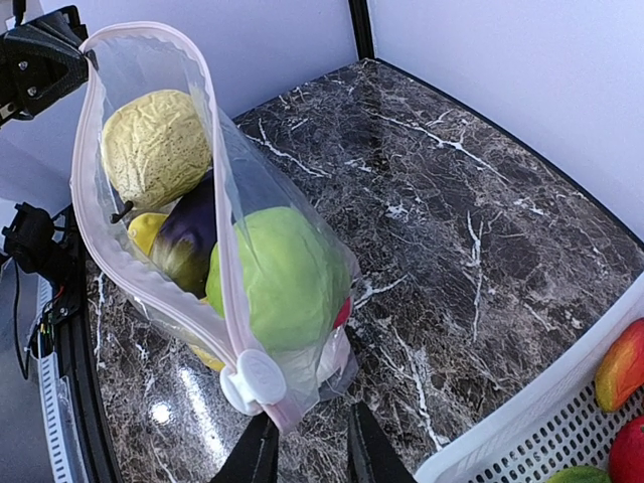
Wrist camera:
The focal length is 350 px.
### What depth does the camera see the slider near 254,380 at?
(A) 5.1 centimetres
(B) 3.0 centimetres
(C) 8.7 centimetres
C

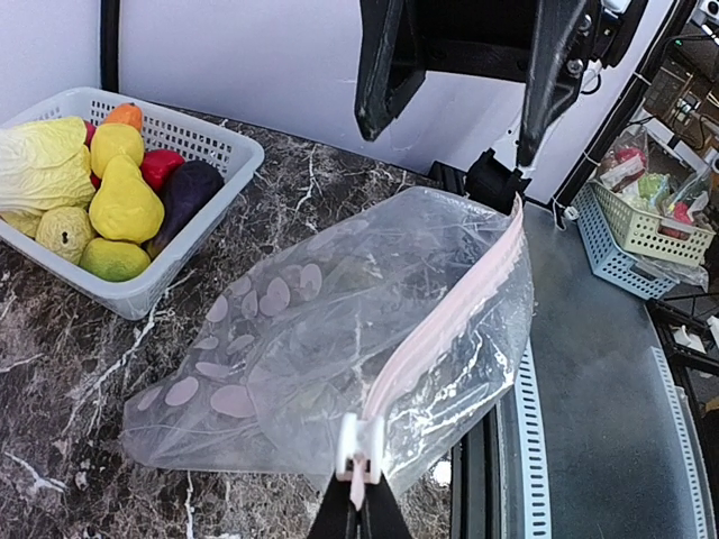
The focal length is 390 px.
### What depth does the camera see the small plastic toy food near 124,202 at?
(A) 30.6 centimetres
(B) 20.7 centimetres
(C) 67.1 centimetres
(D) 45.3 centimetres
A

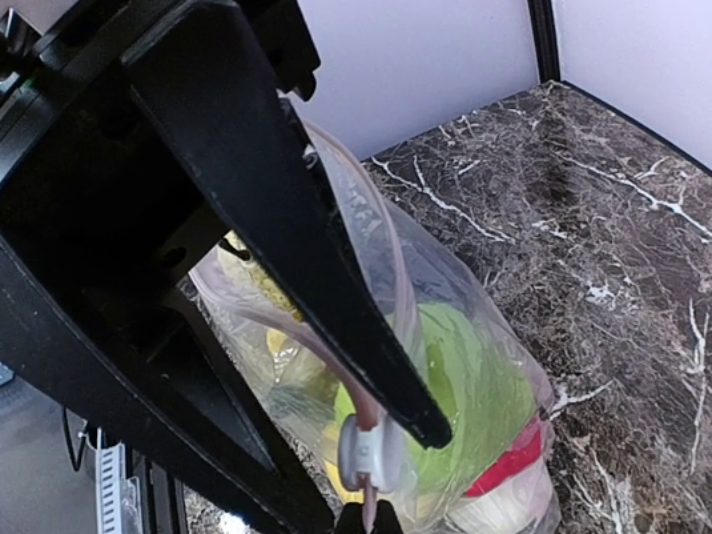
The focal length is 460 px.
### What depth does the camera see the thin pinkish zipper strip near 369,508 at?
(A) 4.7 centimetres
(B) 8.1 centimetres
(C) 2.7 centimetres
B

